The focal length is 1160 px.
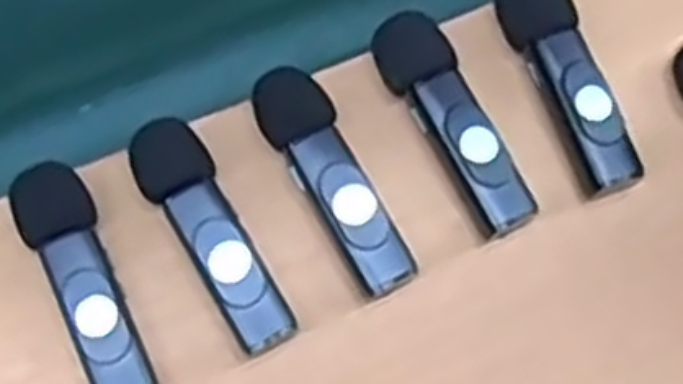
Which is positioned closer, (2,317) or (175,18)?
(2,317)

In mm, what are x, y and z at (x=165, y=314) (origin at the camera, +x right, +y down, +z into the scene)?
(-45, 31, 294)

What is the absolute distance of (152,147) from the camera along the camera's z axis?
29.8 centimetres

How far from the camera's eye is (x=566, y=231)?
315mm

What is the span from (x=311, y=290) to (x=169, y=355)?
4.0cm

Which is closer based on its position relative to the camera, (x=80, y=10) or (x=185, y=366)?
(x=185, y=366)

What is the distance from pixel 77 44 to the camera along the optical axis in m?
0.33

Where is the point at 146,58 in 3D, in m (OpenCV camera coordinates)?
(-0.055, -0.038, 0.323)

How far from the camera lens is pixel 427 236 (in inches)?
12.25

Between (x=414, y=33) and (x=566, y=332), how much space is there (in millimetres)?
89

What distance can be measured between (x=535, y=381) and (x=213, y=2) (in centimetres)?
13.8

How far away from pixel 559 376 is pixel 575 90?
2.95 inches

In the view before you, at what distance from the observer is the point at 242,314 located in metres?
0.29

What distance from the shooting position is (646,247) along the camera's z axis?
31.5 cm

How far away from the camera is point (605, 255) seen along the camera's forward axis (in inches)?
12.35

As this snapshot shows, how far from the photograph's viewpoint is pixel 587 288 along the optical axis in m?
0.31

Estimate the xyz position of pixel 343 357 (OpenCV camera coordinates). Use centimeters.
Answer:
(0.1, 4.2, 29.5)

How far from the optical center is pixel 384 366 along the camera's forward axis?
0.972 feet

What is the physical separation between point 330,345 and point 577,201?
7.9cm

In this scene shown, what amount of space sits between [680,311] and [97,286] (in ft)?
0.49

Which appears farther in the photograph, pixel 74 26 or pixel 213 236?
pixel 74 26
